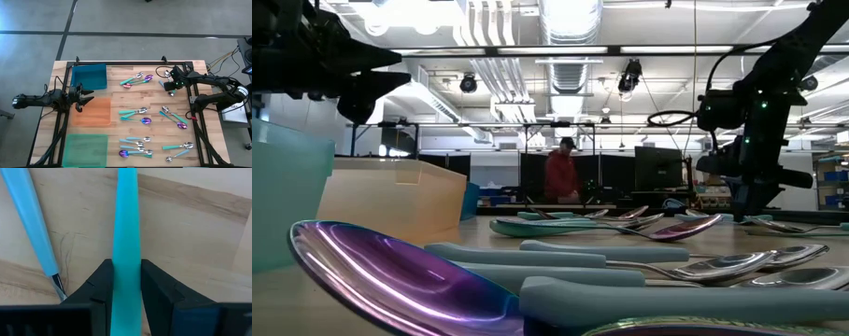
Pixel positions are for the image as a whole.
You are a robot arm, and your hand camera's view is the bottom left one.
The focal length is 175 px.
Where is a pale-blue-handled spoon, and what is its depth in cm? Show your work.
Position in the image: (24, 207)
Edges: (22, 223), (42, 214)
Size in the image = √((42 − 22)² + (223 − 214)²) = 22 px
Actual size ≈ 1.3 cm
Depth = focal length × actual size ÷ size in the image = 175 × 1.3 ÷ 22 = 10.3 cm
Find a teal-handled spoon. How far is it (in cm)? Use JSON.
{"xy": [125, 207], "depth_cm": 9.2}
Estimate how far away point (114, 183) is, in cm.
10.0
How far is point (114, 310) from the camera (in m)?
0.10
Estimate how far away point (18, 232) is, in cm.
10.8
